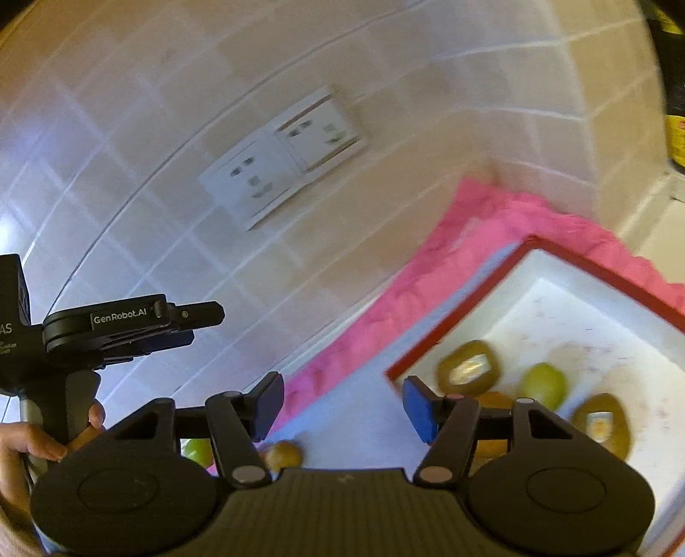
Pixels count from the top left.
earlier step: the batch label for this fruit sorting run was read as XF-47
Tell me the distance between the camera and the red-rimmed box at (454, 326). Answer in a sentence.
The range from the camera to the red-rimmed box at (454, 326) is 311 mm.
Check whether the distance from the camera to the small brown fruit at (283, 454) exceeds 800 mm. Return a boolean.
false
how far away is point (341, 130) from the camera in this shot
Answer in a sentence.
The camera sees point (341, 130) at a depth of 319 mm.
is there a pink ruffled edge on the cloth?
yes, there is
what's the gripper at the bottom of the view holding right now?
nothing, its jaws are open
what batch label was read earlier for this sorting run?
the batch label was XF-47.
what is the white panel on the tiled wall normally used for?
it's for plugging in electrical devices to get power.
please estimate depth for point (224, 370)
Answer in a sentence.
The camera depth at point (224, 370) is 432 mm.
